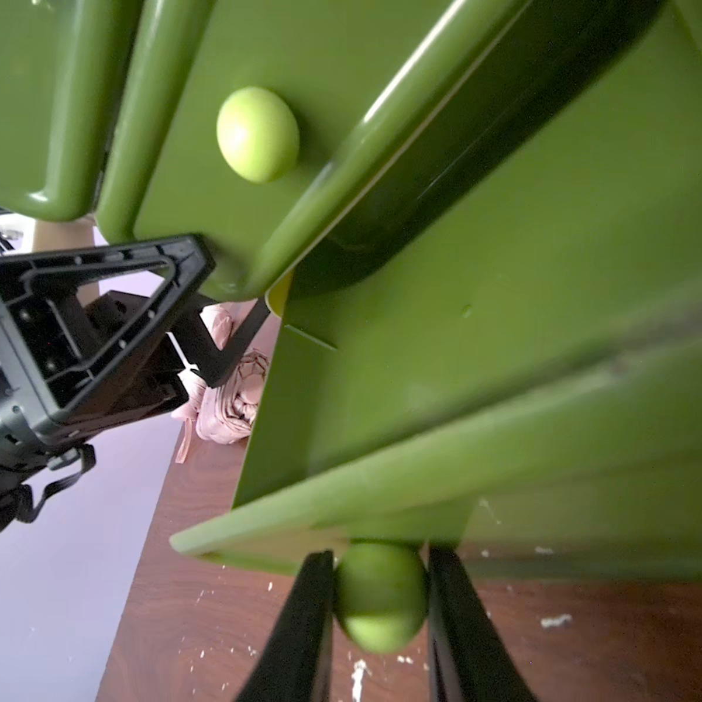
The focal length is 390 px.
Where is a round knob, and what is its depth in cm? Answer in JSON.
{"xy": [259, 133], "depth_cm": 10.7}
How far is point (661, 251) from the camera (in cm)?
9.6
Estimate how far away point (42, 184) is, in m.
0.14
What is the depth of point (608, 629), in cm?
10.3
